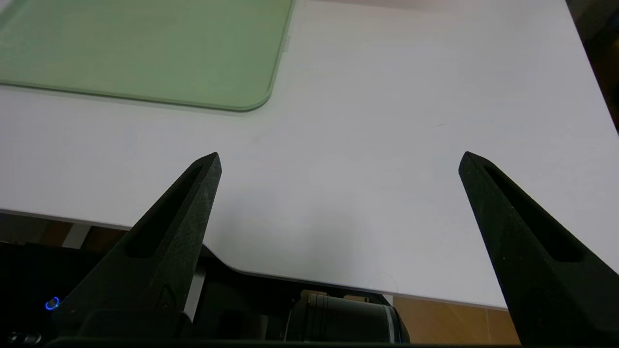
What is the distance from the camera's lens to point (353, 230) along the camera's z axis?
29.3 centimetres

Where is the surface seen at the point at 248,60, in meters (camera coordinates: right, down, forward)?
(-0.079, -0.144, 0.391)

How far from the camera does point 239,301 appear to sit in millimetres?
261

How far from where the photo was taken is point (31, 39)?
400mm

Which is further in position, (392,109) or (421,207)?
(392,109)

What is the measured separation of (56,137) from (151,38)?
168 millimetres

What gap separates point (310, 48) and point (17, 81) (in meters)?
0.351

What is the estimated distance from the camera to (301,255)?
28.1 cm

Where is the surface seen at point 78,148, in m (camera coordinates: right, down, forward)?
(-0.246, -0.029, 0.328)

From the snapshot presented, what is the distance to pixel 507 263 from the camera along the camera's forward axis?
0.289 feet

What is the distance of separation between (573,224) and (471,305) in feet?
0.448

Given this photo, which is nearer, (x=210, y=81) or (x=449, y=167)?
(x=449, y=167)

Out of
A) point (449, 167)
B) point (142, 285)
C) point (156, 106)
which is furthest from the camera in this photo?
point (156, 106)

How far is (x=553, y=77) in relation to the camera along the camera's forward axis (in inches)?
15.46

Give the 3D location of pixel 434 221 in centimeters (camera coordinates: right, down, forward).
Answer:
(11.7, 4.3, 29.9)

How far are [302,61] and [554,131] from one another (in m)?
0.305

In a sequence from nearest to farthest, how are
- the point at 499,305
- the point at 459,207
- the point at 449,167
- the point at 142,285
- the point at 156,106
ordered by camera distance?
the point at 142,285, the point at 499,305, the point at 459,207, the point at 449,167, the point at 156,106

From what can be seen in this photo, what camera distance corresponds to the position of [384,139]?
0.342 metres

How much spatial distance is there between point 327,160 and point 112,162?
0.221 meters

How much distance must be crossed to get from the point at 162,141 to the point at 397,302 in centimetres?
28.7

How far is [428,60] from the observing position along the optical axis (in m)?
0.400

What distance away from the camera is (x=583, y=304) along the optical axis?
63mm
